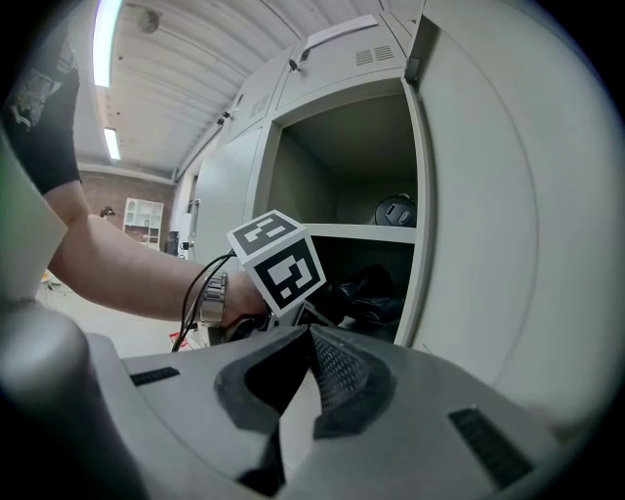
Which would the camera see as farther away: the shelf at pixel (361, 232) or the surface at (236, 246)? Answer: The shelf at pixel (361, 232).
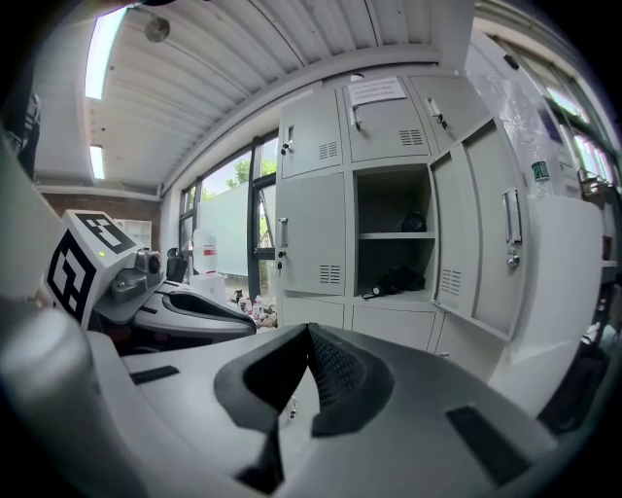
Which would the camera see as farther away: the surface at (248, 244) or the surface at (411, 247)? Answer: The surface at (248, 244).
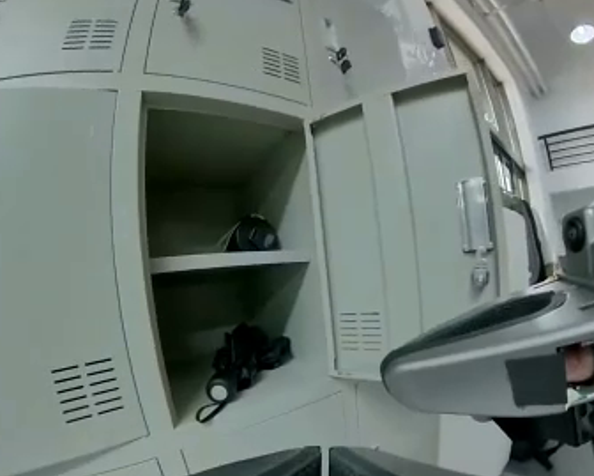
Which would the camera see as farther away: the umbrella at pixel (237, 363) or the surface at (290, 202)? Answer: The surface at (290, 202).
